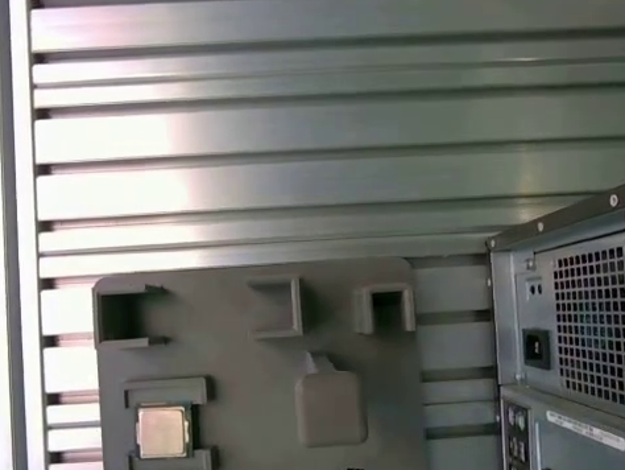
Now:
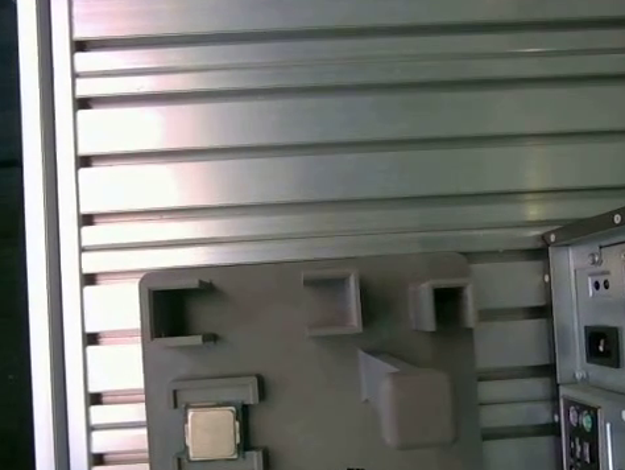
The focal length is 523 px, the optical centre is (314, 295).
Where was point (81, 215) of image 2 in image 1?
[39, 222]
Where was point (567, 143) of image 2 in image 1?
[511, 151]
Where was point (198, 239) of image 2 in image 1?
[154, 245]
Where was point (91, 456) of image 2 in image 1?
[48, 454]
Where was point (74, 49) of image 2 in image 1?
[33, 61]
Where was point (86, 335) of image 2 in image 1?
[43, 338]
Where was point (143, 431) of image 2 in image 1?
[97, 430]
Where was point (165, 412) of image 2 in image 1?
[117, 412]
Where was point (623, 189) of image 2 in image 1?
[565, 196]
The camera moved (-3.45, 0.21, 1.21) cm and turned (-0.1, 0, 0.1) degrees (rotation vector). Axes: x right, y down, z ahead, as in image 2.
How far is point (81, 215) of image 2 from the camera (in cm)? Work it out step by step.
In image 1: (39, 222)
Lens distortion: small
Corrected for the turn = (39, 222) rotated by (0.1, 0, -0.1) degrees = (39, 222)
Disparity in x = 39 − 81 = -42 px
Pixels from centre = 39 − 314 = -275 px
Depth = (focal length × move right − pixels from centre × move ahead) ÷ disparity = (523 × (-3.45) − (-275) × 1.21) ÷ (-42) = (-1804.35 − (-332.75)) ÷ (-42) = -1471.6 ÷ (-42) = 35.0 cm
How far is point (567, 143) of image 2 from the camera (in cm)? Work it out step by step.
In image 1: (511, 151)
Lens distortion: small
Corrected for the turn = (511, 151) rotated by (0.1, 0, -0.1) degrees = (511, 150)
Disparity in x = 511 − 567 = -56 px
Pixels from centre = 511 − 314 = 197 px
Depth = (focal length × move right − pixels from centre × move ahead) ÷ disparity = (523 × (-3.45) − 197 × 1.21) ÷ (-56) = (-1804.35 − 238.37) ÷ (-56) = -2042.72 ÷ (-56) = 36.5 cm
